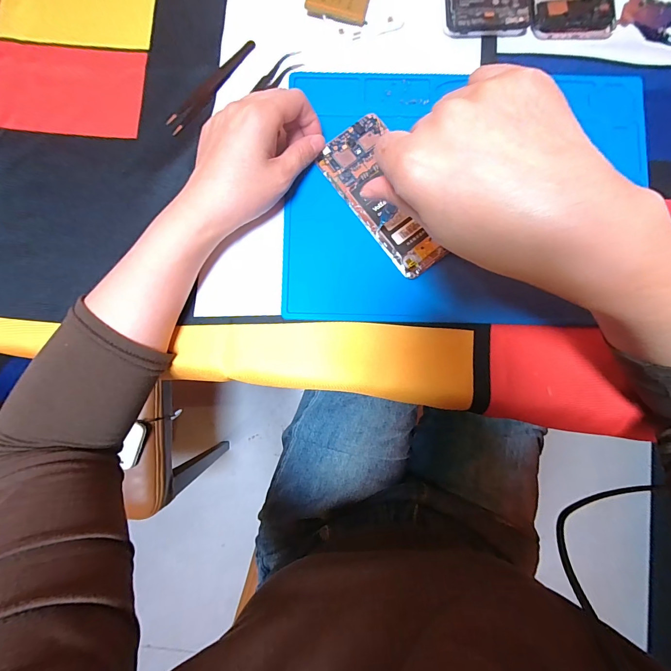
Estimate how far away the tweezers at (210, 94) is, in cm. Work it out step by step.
Edge pixels: (255, 43), (171, 128)
Actual span across the view ≈ 11.0 cm
Span in the image = √((255 − 171)² + (128 − 43)²) = 120 px
Focal length ≈ 330 px
Distance = focal length × actual span / span in the image = 330 × 11.0 / 120 = 30.2 cm
